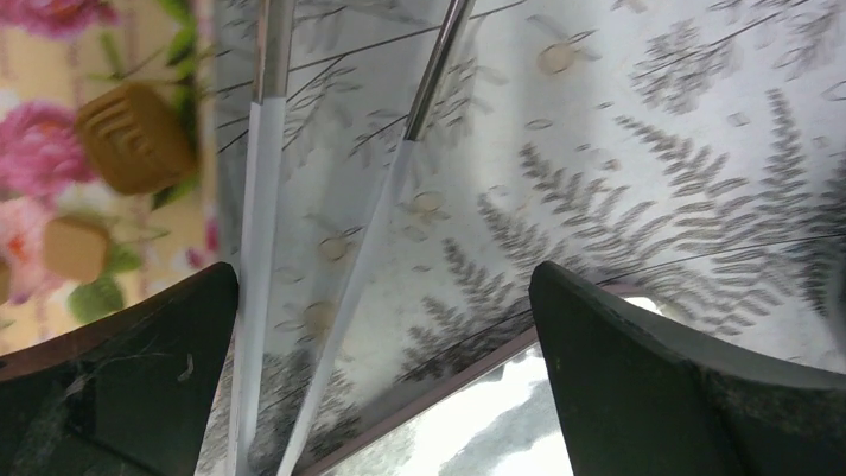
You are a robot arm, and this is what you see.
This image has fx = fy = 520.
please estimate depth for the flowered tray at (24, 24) 14.4 cm
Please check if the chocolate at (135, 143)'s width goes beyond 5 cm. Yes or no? no
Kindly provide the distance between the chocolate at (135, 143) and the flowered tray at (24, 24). 5.5 cm
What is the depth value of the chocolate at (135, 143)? 13.1 cm
